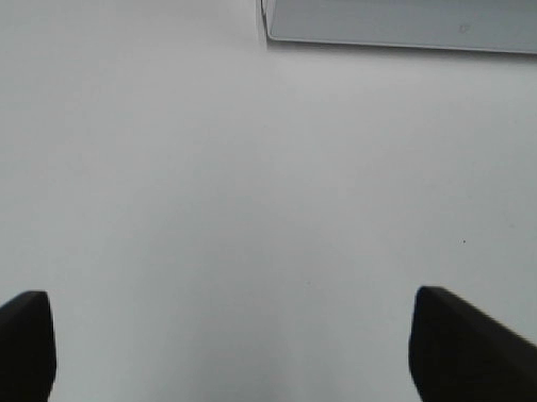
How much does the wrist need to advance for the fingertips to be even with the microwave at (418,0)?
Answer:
33.9 cm
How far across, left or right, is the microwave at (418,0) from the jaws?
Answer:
right: 15.0 cm
